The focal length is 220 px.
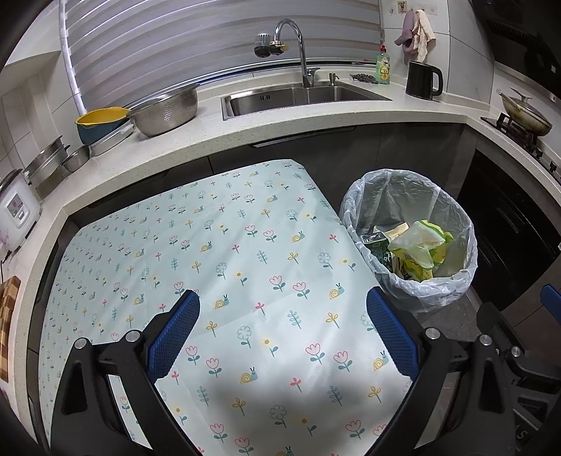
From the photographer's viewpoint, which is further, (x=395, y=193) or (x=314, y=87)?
(x=314, y=87)

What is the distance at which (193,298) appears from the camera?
4.22 inches

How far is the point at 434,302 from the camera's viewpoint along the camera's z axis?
215mm

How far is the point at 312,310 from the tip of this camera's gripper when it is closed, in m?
0.12

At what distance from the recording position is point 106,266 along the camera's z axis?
1.020 ft

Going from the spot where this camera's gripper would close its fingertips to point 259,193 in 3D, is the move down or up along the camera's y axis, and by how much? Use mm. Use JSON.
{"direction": "up", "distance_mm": 96}

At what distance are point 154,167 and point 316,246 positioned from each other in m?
0.42

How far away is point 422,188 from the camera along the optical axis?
35.7 cm

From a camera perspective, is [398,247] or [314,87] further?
[314,87]

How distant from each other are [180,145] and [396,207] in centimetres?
51.7

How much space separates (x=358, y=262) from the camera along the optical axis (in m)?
0.26

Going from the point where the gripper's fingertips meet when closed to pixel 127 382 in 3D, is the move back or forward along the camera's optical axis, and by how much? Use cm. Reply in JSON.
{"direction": "back", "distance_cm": 8.9}

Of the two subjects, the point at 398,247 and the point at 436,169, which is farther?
the point at 436,169

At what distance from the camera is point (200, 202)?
1.287 ft

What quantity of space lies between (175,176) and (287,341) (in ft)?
1.52

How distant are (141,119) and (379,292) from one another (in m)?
0.74

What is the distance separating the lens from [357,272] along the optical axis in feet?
0.81

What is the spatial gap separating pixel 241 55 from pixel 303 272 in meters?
1.02

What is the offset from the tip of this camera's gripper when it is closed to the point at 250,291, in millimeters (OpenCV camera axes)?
(-37, 42, 123)

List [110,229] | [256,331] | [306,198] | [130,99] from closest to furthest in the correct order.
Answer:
[256,331] < [306,198] < [110,229] < [130,99]

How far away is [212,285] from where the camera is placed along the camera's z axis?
0.27 m

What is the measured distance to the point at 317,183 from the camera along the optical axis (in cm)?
64.0

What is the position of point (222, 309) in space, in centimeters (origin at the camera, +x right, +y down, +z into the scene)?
(-7.0, 9.8, 24.0)

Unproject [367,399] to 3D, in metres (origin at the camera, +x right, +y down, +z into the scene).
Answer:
(0.084, 0.168, 0.148)

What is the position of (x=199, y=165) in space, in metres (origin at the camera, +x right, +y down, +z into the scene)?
(-0.203, -0.155, 0.496)

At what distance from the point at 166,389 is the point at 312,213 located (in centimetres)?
31.8

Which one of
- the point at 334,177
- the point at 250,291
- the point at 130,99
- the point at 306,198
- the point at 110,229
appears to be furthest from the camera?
the point at 130,99
